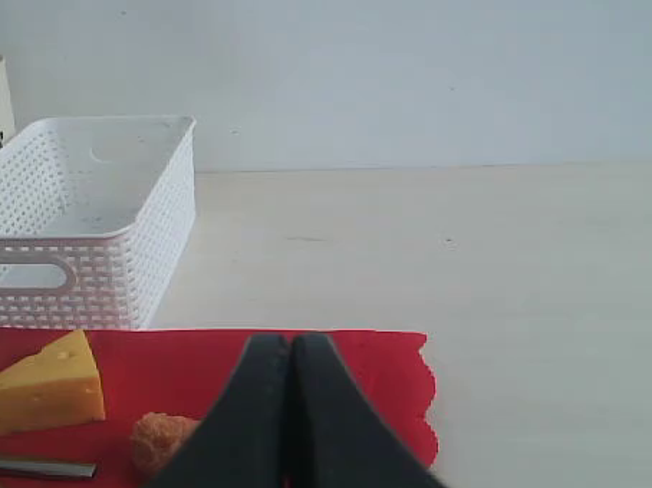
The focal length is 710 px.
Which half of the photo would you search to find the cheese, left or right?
left

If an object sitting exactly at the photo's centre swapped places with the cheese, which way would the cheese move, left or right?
right

